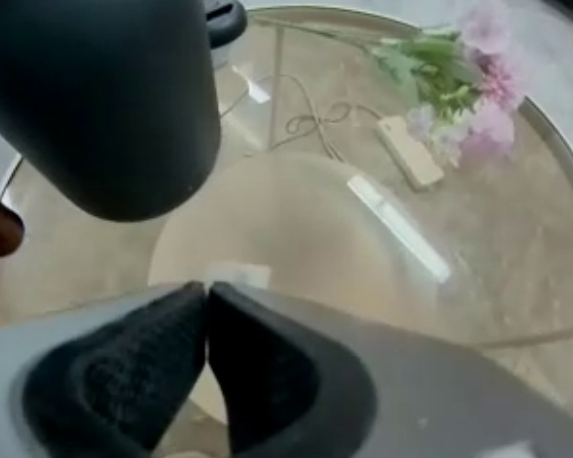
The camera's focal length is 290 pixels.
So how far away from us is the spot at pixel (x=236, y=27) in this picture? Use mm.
The camera is 210 mm from the spot at pixel (x=236, y=27).
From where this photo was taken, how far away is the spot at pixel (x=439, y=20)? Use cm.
It's 114.3 cm away.
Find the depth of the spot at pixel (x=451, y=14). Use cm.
The depth is 118.2 cm.
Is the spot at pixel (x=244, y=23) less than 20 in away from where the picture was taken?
yes
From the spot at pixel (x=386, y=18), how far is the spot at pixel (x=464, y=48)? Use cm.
approx 17.6 cm
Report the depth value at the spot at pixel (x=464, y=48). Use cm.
Roughly 20.5 cm from the viewpoint.
